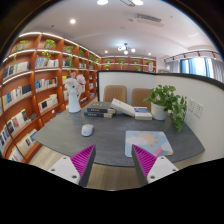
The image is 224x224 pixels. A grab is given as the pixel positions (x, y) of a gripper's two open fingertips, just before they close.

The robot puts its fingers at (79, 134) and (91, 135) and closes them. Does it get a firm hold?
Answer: No

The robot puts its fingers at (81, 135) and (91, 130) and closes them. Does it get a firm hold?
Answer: No

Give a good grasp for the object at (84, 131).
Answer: [[80, 132], [94, 130]]

